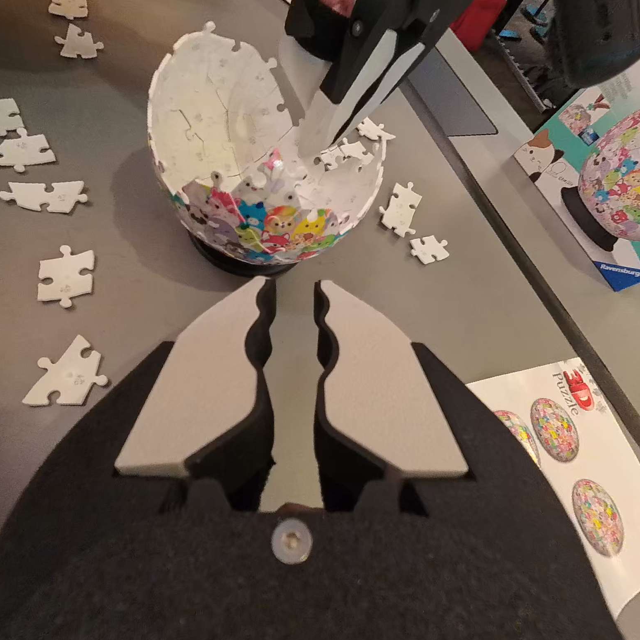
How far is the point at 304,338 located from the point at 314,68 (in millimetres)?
163

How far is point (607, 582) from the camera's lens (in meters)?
0.232

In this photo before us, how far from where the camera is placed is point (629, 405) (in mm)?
308

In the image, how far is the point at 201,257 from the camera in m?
0.220

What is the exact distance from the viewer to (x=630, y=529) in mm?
256

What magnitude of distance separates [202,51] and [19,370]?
19.5 centimetres

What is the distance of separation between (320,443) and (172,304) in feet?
0.528

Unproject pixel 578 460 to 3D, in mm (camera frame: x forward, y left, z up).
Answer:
(264, -188, -103)

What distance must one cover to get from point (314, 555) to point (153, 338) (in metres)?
0.173

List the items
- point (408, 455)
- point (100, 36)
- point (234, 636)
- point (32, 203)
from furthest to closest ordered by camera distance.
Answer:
point (100, 36) > point (32, 203) > point (408, 455) > point (234, 636)

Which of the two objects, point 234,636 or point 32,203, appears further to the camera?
point 32,203

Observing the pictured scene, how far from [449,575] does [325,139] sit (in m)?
0.226

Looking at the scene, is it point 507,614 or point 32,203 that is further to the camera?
point 32,203

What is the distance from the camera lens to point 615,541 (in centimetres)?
24.8

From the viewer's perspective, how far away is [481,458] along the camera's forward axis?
6.8 centimetres

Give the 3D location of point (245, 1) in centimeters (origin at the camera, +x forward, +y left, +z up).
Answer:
(35.6, 8.5, 35.8)

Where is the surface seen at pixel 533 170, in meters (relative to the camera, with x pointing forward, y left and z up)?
(0.400, -0.243, 0.174)

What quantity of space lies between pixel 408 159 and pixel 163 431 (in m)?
0.354

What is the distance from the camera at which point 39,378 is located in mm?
162

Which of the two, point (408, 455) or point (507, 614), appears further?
point (408, 455)

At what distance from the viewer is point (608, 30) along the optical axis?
135 millimetres

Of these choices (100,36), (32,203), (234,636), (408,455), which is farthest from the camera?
(100,36)

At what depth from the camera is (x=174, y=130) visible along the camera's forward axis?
0.594 ft
